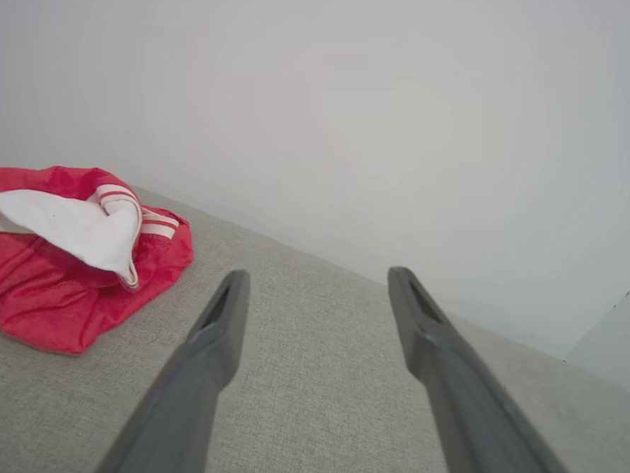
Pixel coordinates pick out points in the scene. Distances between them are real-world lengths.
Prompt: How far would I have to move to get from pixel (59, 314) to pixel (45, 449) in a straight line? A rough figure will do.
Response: That's roughly 8 centimeters.

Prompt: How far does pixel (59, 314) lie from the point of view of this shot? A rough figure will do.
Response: It's roughly 22 centimeters from the lens.

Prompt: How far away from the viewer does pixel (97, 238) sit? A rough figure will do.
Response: Around 22 centimeters.

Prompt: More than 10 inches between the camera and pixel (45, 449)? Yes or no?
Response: No.

